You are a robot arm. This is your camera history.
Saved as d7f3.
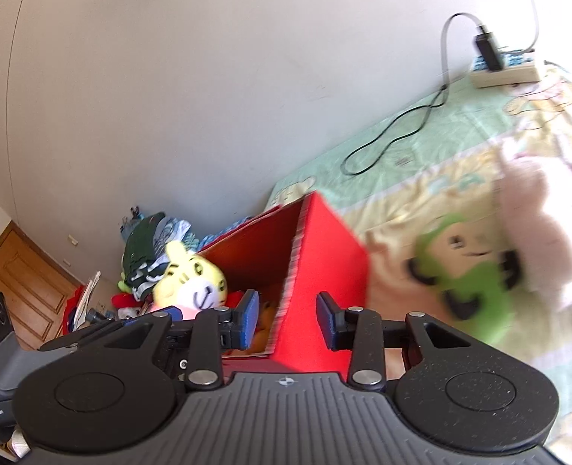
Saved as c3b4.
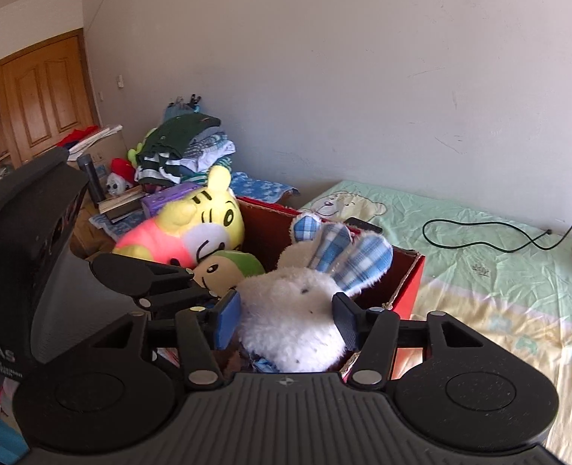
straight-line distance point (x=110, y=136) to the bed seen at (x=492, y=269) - 1388 mm
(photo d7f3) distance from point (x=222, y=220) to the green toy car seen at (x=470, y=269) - 867 mm
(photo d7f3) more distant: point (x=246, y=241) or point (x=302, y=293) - Point (x=246, y=241)
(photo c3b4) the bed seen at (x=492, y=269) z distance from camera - 348 mm
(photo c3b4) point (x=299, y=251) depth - 212 mm
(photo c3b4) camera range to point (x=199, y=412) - 45 mm
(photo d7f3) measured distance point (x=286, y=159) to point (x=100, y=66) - 645 mm
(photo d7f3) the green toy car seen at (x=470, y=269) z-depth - 191 mm
